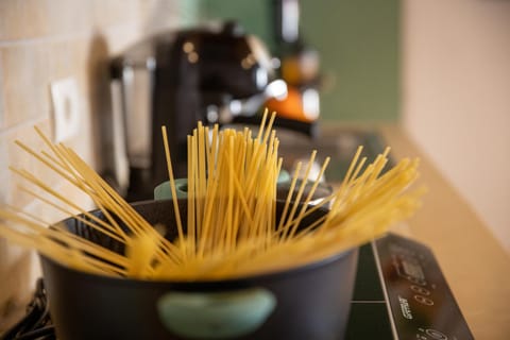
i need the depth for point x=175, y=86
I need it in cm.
Approximately 141.4cm.
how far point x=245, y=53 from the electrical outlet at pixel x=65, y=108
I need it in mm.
Approximately 282mm.
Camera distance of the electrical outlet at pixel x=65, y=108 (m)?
Approximately 1.273m.
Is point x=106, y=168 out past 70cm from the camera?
Yes.
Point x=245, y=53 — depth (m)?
Approximately 1.420m.
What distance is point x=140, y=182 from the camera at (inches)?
Approximately 57.1in.
